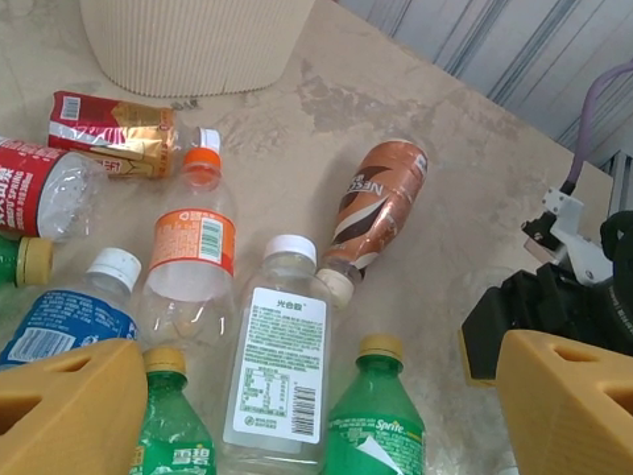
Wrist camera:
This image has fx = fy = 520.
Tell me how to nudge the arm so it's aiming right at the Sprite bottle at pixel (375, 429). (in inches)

1.4 inches to the right, then 7.7 inches down

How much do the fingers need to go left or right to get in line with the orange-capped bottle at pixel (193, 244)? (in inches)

3.2 inches to the left

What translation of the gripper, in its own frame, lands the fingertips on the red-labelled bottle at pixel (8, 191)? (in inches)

7.6 inches to the left, then 3.2 inches down, then 8.2 inches forward

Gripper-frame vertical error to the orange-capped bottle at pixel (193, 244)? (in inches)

4.8 inches down

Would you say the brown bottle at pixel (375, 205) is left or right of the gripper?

right

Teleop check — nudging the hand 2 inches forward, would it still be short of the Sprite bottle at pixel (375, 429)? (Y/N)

Y

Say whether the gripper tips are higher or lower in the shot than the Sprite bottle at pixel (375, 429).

higher

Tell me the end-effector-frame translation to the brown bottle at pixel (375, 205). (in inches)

1.9 inches to the right, then 5.5 inches down, then 11.6 inches forward

